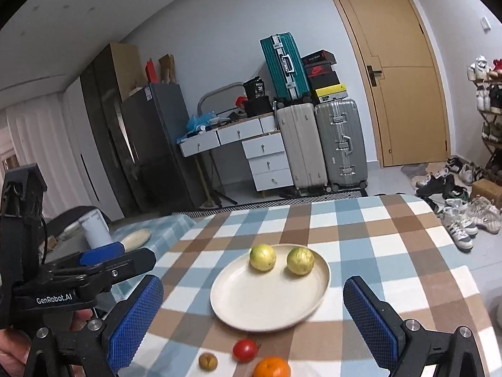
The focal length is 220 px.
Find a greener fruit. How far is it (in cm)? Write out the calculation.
Location: (261, 255)
Endpoints: (249, 257), (276, 257)
Size in pixels = 276 − 249 = 27 px
True size ≈ 4.7 cm
Depth = focal length × true size ÷ size in pixels = 220 × 4.7 ÷ 27 = 38.3 cm
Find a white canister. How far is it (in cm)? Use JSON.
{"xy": [97, 234], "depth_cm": 96.5}
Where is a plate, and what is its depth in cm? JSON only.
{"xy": [252, 300], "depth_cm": 34.2}
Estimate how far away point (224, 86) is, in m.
2.06
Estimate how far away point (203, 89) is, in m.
2.14
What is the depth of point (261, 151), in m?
1.83
